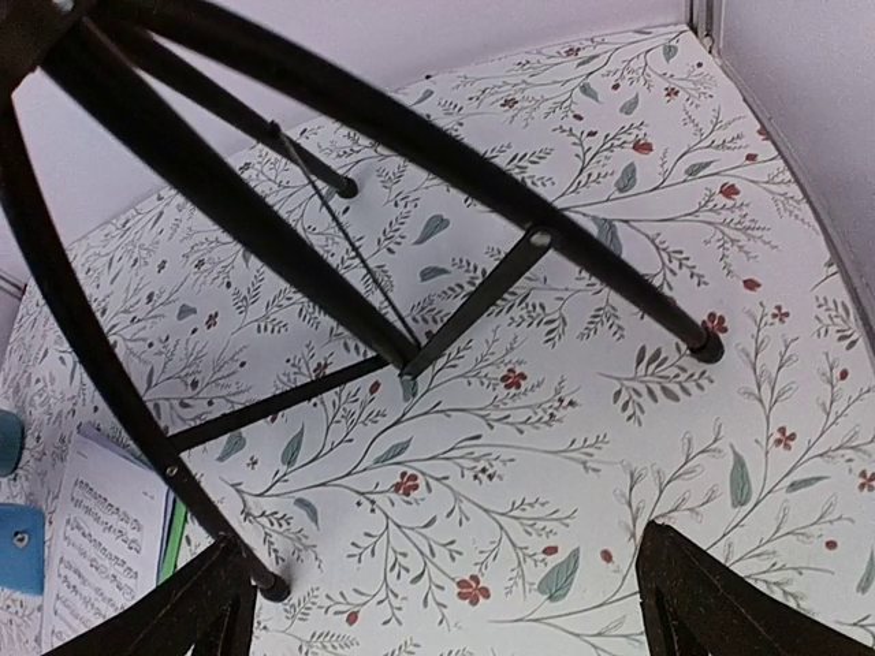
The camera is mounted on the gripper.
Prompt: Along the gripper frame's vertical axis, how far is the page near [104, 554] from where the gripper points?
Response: Move the gripper 249 millimetres down.

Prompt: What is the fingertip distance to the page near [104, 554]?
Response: It measures 429 millimetres.

